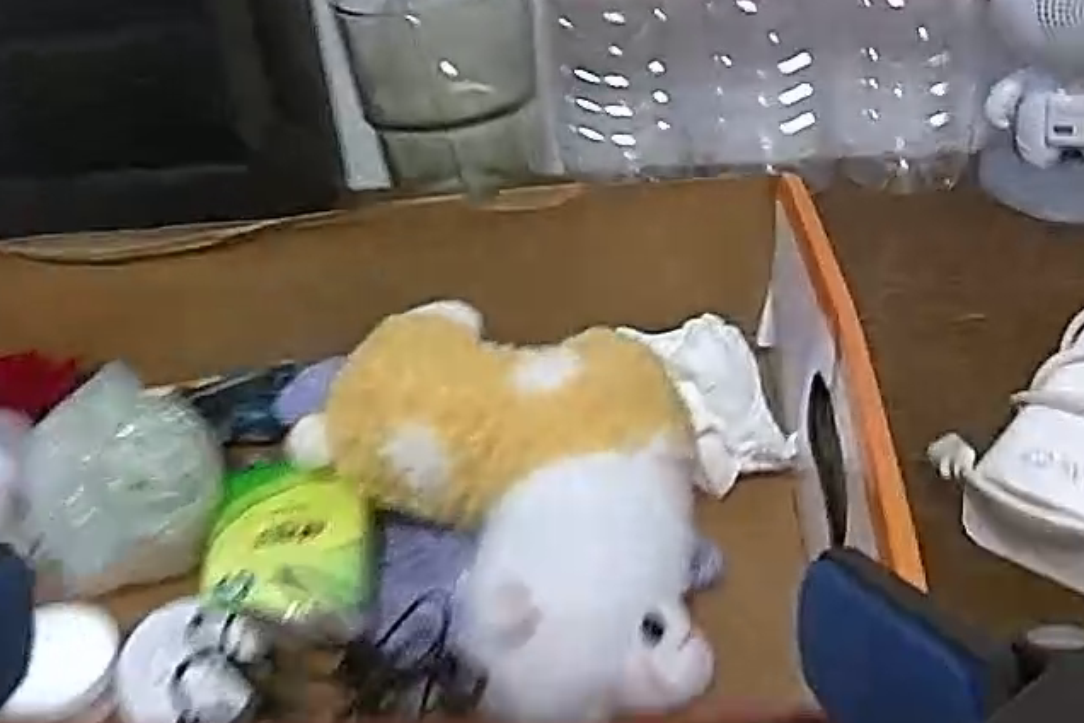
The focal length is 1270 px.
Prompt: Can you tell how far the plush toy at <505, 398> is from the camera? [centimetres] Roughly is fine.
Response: 34 cm.

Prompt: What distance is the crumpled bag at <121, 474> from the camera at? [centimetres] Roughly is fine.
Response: 36 cm.

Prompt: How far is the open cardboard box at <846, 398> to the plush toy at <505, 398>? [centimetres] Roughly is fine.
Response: 9 cm.

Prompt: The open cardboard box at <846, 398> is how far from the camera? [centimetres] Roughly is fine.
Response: 31 cm.

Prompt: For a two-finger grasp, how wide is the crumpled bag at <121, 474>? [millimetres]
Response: 61 mm.

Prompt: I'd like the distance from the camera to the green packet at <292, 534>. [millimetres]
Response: 357 mm.

